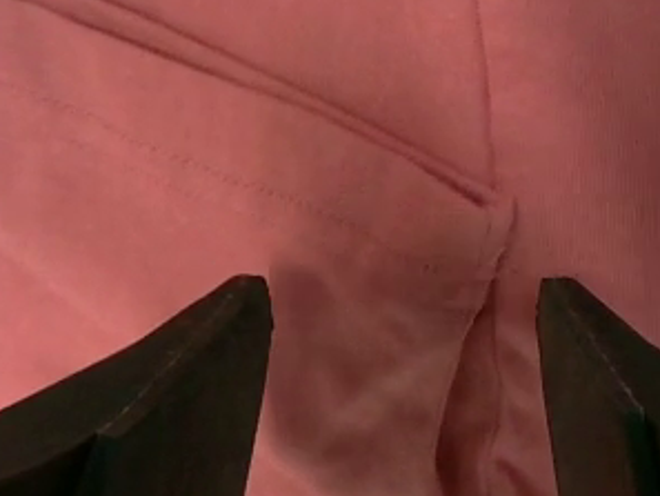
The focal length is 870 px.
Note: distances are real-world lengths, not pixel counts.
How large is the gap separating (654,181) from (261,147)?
7.0 cm

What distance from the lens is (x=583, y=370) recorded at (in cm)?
10.3

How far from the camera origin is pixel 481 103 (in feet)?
0.481

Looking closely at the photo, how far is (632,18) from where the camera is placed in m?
0.134

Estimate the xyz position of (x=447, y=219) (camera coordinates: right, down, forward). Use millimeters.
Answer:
(21, -5, 152)

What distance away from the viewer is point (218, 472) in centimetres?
12.1

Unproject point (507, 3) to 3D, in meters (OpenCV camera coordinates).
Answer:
(0.029, -0.040, 0.139)

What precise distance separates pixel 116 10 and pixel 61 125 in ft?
0.084

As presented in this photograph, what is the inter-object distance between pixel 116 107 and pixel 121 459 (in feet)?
0.306

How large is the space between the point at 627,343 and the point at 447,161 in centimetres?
5.5

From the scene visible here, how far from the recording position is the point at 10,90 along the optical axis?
0.169 m

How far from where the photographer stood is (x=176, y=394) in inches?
4.03

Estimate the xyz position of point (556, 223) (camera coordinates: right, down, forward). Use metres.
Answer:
(0.040, -0.004, 0.150)

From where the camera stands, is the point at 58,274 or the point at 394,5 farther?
the point at 58,274

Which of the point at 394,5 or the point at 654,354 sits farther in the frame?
the point at 394,5

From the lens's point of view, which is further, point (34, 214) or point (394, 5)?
point (34, 214)

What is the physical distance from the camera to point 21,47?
0.165 meters

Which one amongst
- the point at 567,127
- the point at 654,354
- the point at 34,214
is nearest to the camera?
the point at 654,354

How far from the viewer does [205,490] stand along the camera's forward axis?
115 mm

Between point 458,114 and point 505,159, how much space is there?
0.011 m

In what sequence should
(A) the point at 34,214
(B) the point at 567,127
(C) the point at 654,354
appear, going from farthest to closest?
(A) the point at 34,214, (B) the point at 567,127, (C) the point at 654,354

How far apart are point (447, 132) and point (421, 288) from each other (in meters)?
0.029

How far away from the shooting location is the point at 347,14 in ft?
0.483
